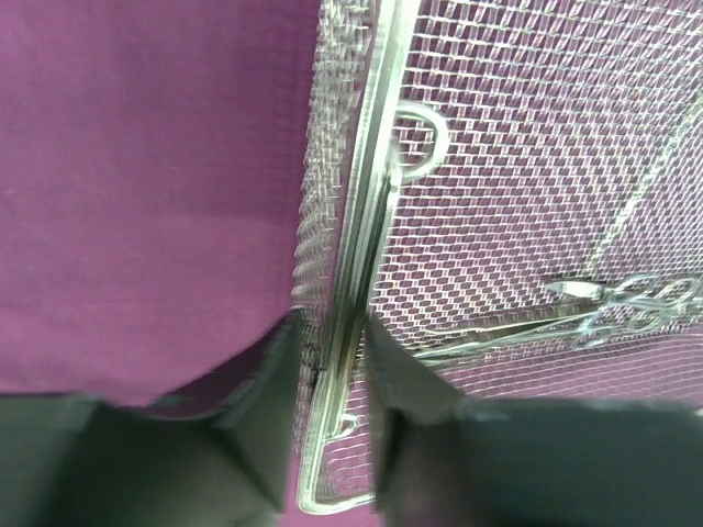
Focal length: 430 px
[request] Would you say the spot at pixel column 498, row 232 sits under 30 centimeters away from the camera? (Y/N)
[reply] Y
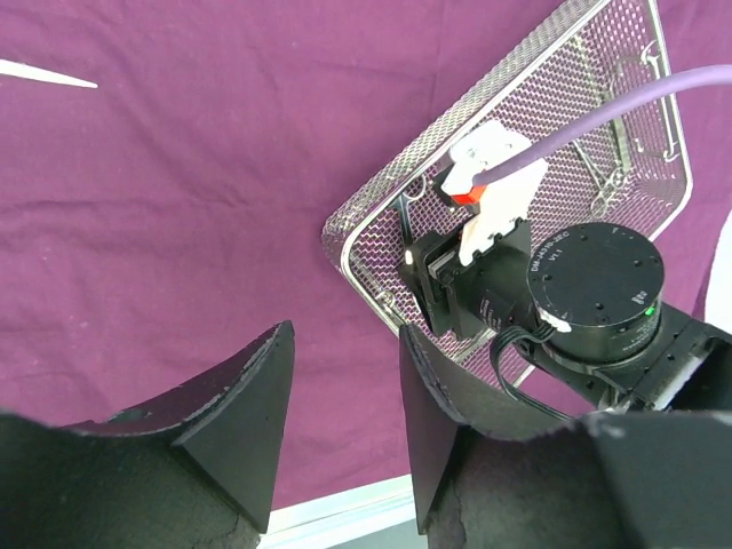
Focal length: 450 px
[request] Would you say the spot at pixel column 66, row 125 sits under 41 centimeters away from the camera? (Y/N)
[reply] Y
